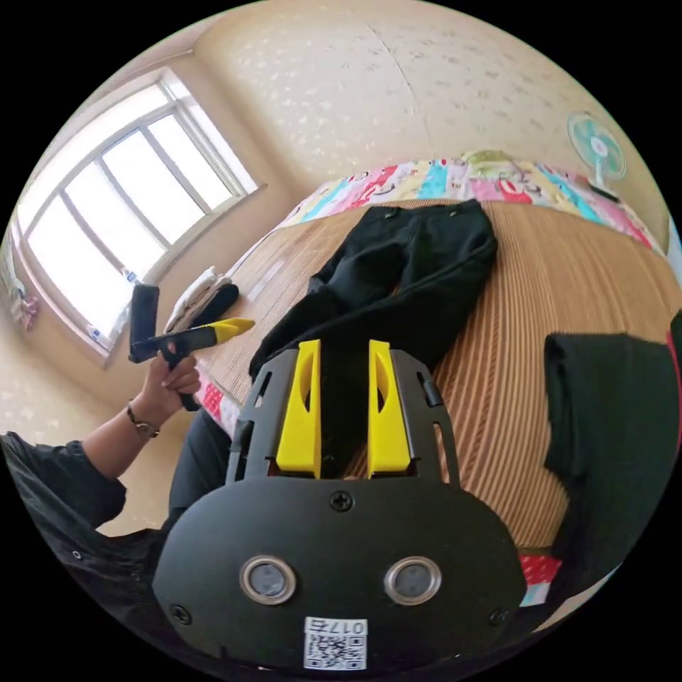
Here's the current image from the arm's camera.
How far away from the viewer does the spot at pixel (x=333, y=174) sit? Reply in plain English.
From where the picture was taken, the spot at pixel (x=333, y=174) is about 1.484 m away.

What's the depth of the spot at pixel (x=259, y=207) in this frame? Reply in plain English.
By my estimate, the spot at pixel (x=259, y=207) is 1.650 m from the camera.

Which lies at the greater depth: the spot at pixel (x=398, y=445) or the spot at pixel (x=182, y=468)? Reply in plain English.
For the spot at pixel (x=398, y=445) versus the spot at pixel (x=182, y=468), the deeper object is the spot at pixel (x=182, y=468).

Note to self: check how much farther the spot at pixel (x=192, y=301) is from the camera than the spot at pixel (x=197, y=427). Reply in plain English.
Depth-wise, the spot at pixel (x=192, y=301) exceeds the spot at pixel (x=197, y=427) by 0.255 m.

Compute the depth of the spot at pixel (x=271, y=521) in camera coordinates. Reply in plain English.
The range from the camera to the spot at pixel (x=271, y=521) is 0.039 m.

